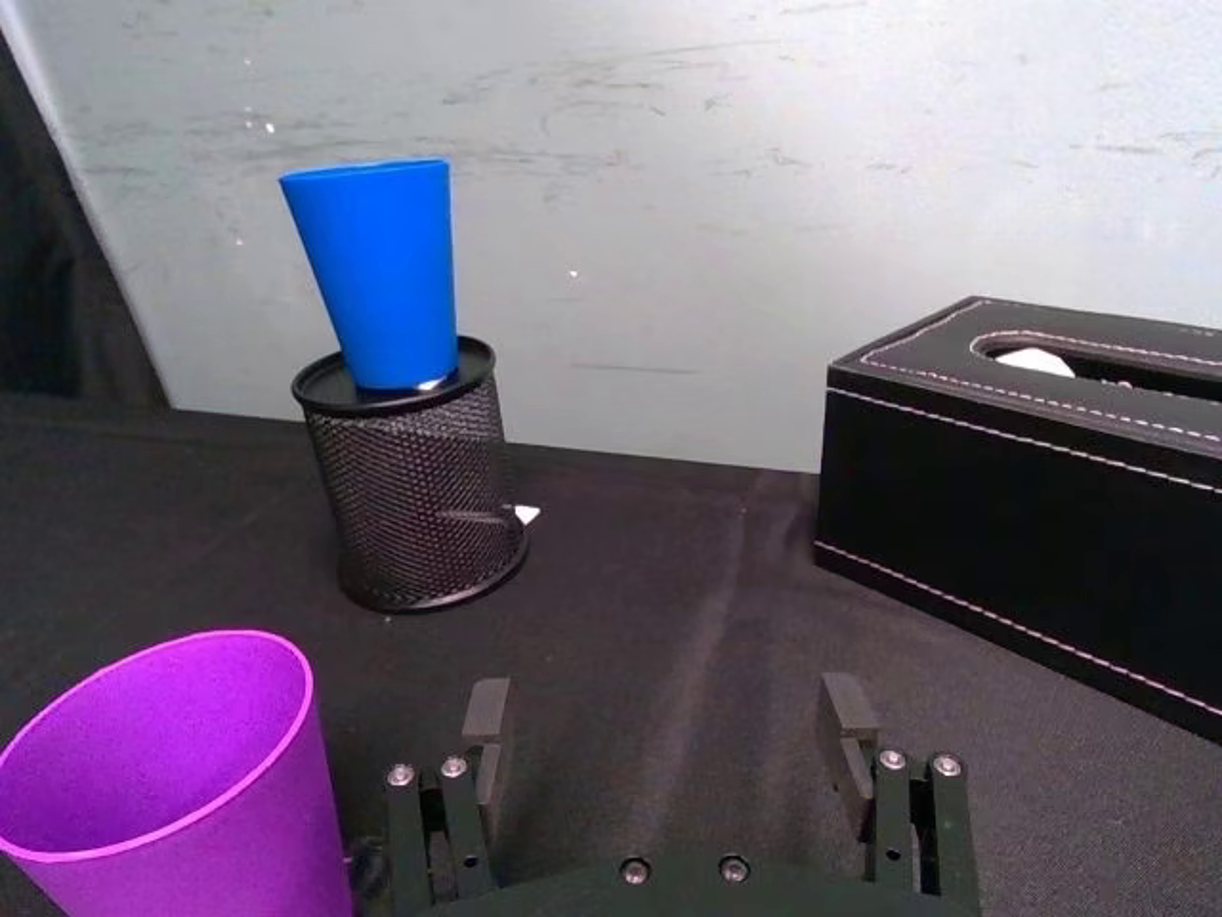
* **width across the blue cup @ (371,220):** 5.0 cm.
